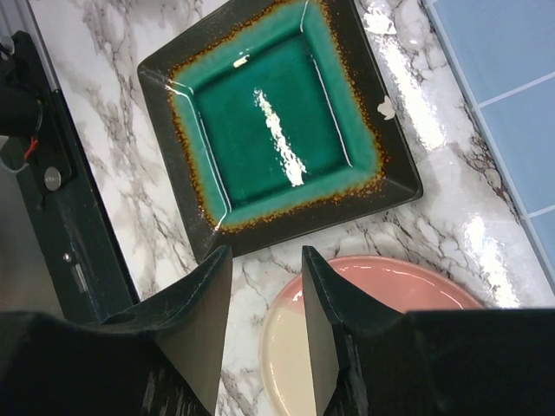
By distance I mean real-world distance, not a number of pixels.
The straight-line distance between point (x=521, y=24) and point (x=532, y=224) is 13.5 centimeters.
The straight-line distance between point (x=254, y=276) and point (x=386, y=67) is 21.6 centimeters.
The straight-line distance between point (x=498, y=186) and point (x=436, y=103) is 7.5 centimeters.
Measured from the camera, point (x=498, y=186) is 24.2 centimeters away.
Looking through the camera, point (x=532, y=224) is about 22.9 centimeters away.
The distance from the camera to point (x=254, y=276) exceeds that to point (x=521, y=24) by 10.3 centimeters.
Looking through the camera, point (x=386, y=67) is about 26.3 centimeters away.
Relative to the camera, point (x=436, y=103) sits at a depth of 25.2 centimeters.
